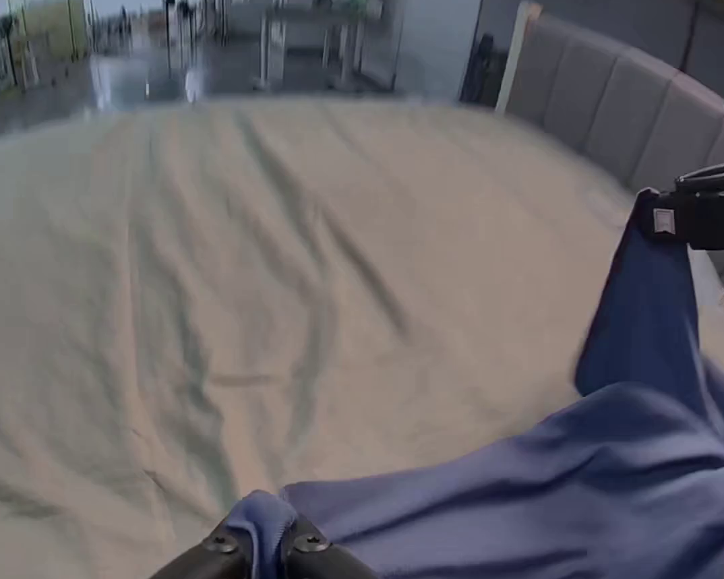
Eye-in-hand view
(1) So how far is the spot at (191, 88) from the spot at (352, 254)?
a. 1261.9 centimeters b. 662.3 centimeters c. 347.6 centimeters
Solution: c.
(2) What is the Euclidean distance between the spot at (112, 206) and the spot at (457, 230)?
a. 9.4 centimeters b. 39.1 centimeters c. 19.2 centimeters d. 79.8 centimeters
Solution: b.
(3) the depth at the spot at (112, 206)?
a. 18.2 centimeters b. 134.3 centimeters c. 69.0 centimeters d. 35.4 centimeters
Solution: d.
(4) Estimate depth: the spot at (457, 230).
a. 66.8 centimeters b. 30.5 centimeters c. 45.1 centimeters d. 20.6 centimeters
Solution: c.
